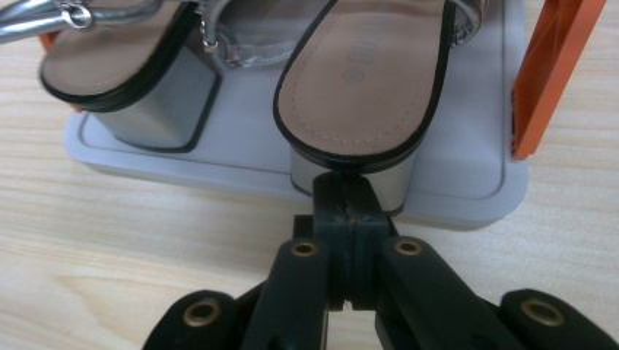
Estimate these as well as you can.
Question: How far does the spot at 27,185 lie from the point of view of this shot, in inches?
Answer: About 7.4in from the camera.

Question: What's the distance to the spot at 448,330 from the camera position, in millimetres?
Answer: Maybe 49mm.

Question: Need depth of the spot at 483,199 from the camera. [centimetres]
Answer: 13.4cm, roughly.

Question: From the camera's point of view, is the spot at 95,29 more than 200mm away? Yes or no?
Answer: no

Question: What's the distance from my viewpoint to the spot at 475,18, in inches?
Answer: About 5.6in.

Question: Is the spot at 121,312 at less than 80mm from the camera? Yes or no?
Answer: no

